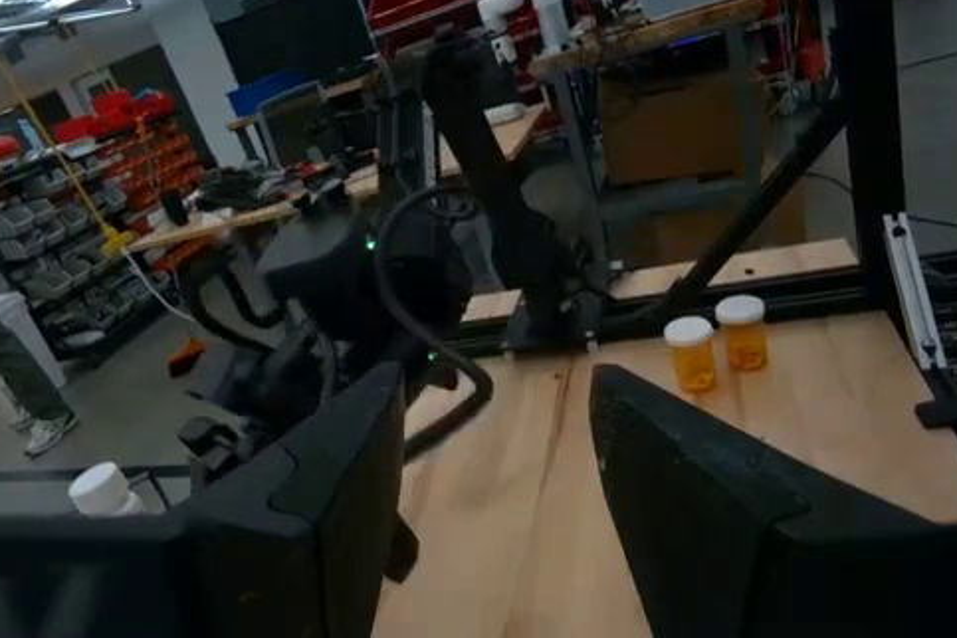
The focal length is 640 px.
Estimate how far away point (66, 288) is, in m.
3.786
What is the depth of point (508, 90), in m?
2.618
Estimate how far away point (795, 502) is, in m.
0.062
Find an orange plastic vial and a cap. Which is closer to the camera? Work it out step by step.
Orange plastic vial: at (688, 331), depth ≈ 65.3 cm
Cap: at (98, 490), depth ≈ 41.9 cm
Depths: 41.9 < 65.3
Answer: cap
